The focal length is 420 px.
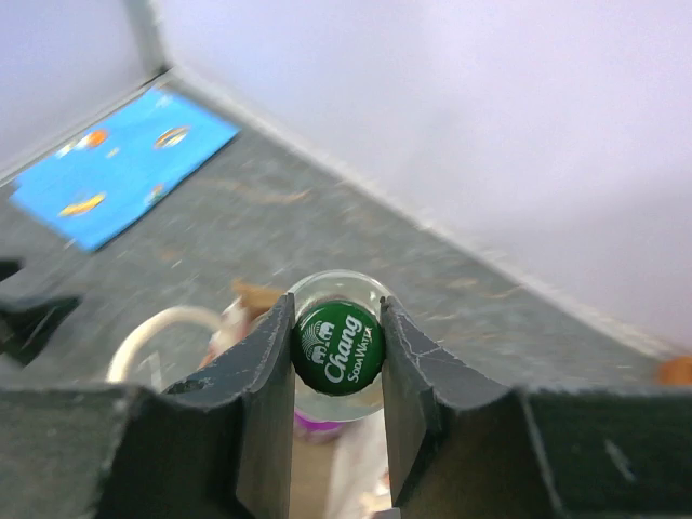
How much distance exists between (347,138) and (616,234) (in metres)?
0.369

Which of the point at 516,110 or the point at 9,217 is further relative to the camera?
the point at 9,217

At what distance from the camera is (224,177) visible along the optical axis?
63.5 centimetres

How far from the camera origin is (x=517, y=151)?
481mm

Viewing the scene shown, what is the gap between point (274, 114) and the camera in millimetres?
675

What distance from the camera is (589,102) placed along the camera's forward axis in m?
0.403

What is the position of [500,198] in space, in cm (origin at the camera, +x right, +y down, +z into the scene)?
(19.7, -8.0, 53.8)

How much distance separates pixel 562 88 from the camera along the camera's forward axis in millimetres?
408

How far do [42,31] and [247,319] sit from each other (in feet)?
1.736

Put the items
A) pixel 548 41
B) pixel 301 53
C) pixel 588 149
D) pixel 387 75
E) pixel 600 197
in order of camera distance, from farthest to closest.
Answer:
1. pixel 301 53
2. pixel 387 75
3. pixel 600 197
4. pixel 588 149
5. pixel 548 41

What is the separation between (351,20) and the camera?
484 millimetres

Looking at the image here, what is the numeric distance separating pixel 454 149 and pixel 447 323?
22.2 centimetres

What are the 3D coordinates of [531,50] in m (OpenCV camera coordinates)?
(0.177, -0.201, 0.399)

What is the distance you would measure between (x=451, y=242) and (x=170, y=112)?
49.1cm

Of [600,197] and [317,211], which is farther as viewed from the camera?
[317,211]

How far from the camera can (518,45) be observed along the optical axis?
1.325 ft

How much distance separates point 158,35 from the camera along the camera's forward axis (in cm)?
71.2

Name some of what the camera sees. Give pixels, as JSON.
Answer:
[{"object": "cream bag handle", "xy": [151, 333]}]
